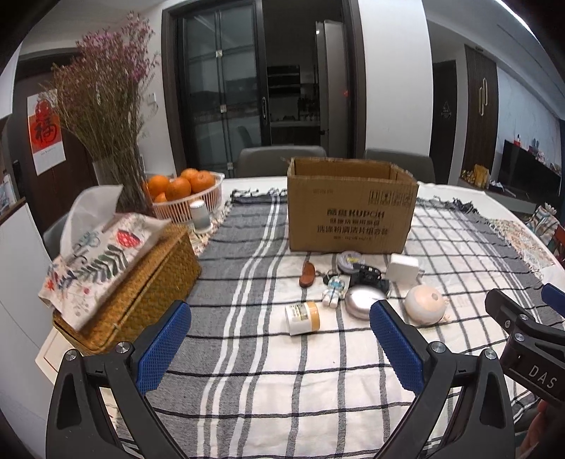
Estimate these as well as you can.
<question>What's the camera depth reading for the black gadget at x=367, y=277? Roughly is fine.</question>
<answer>31 centimeters</answer>
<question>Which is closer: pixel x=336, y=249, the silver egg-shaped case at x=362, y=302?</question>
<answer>The silver egg-shaped case at x=362, y=302</answer>
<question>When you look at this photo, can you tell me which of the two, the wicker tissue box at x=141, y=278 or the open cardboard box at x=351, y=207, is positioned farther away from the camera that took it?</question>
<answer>The open cardboard box</answer>
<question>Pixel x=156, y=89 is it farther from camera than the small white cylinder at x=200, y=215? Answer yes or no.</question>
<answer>Yes</answer>
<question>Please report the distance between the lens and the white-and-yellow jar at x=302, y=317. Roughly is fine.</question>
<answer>25 centimeters</answer>
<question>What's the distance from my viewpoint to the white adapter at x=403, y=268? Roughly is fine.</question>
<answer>31 centimeters</answer>
